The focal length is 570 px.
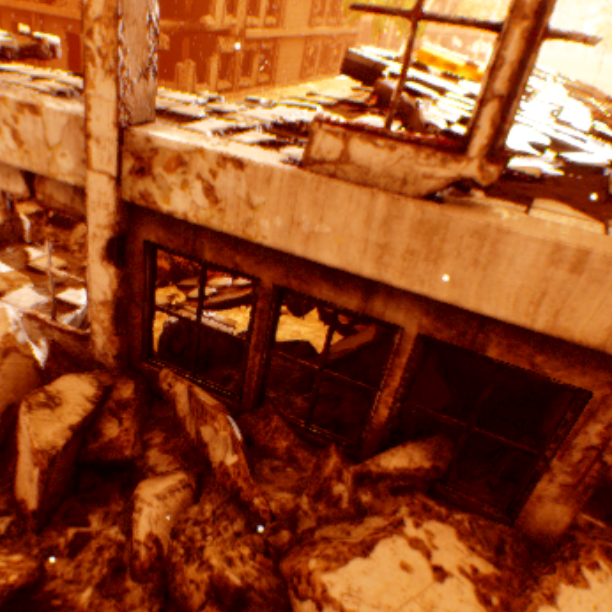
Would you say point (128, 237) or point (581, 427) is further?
point (128, 237)

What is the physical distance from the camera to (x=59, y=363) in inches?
257

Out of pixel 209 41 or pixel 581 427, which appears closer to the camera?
pixel 581 427

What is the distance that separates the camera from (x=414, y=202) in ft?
15.1

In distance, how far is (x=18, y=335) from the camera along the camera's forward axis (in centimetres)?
573

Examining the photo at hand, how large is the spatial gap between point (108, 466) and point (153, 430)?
62 centimetres

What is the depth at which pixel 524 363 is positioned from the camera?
4.83m

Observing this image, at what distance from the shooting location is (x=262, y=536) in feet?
15.6

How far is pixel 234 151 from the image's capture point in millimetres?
5137

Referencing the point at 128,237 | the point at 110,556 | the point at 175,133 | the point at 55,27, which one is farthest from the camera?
the point at 55,27

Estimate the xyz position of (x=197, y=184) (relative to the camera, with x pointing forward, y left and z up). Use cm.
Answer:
(521, 101, 107)

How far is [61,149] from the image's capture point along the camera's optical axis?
565cm

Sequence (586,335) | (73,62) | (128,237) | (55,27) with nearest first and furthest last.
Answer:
1. (586,335)
2. (128,237)
3. (55,27)
4. (73,62)

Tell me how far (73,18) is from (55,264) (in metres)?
27.2

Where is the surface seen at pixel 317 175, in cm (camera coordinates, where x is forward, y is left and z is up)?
(484, -5, 101)

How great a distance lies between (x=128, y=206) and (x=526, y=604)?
507 cm

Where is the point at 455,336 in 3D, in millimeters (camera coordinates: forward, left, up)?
(4957, -1195, -291)

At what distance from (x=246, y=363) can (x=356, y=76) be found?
19.9 feet

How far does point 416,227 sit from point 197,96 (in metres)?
4.35

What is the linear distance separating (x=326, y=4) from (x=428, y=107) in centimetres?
3966

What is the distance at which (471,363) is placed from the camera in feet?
23.1

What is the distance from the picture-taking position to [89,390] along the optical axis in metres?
5.86

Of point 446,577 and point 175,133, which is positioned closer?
point 446,577
